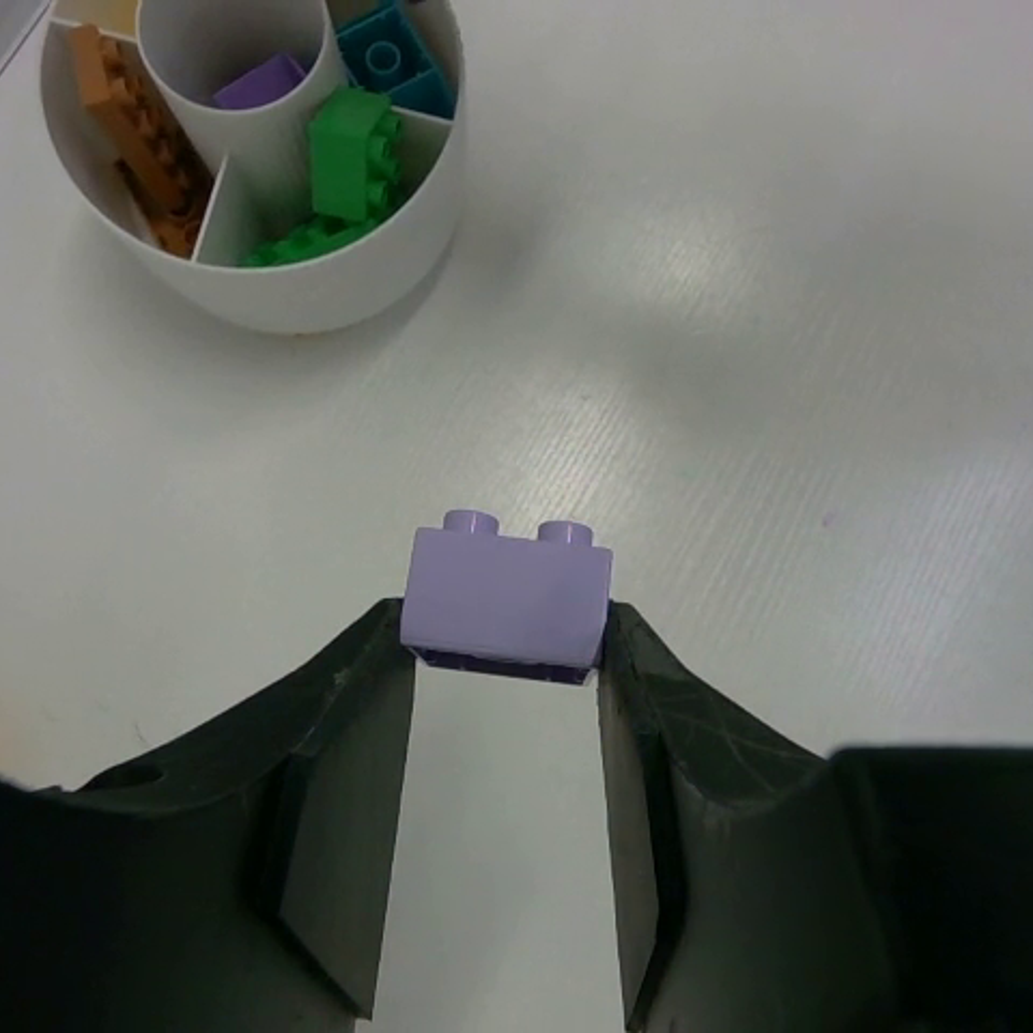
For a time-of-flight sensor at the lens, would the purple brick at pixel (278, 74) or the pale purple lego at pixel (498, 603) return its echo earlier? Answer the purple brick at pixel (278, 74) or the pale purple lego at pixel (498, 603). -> the pale purple lego
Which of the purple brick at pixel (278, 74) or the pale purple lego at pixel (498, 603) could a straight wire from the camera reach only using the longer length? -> the purple brick
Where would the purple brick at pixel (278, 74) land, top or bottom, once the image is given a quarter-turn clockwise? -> top
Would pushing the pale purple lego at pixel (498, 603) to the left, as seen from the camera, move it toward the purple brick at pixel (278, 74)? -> yes
